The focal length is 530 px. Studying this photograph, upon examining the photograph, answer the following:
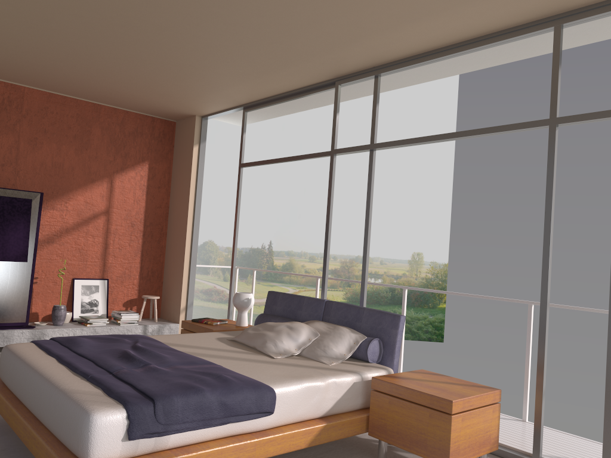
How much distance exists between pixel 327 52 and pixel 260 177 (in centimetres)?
1975

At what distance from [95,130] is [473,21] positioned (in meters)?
5.09

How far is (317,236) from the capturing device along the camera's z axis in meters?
24.3

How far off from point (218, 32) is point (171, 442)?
3259 millimetres

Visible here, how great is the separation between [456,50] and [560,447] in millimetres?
3162

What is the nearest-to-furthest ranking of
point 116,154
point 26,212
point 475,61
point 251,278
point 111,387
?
1. point 111,387
2. point 475,61
3. point 26,212
4. point 116,154
5. point 251,278

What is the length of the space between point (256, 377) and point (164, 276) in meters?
4.69

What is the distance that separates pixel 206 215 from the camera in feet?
79.3

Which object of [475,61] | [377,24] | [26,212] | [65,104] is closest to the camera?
[377,24]

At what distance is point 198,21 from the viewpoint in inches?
168

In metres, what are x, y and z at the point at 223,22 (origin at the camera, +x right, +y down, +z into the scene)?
(-0.66, -1.66, 4.25)

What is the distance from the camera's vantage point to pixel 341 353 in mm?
3954

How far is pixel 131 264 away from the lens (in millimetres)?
7363

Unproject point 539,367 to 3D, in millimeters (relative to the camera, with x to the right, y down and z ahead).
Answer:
(1602, 951, 3628)

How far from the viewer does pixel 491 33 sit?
13.4ft

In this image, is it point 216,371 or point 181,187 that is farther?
point 181,187

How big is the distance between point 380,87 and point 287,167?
18876 millimetres

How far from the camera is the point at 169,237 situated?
763cm

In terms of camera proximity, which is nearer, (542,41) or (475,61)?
(542,41)

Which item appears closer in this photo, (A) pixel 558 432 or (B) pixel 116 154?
(A) pixel 558 432

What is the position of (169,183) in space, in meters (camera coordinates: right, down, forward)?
(-1.98, -0.66, 7.73)

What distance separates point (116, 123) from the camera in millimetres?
7198

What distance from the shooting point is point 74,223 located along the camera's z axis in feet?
22.5
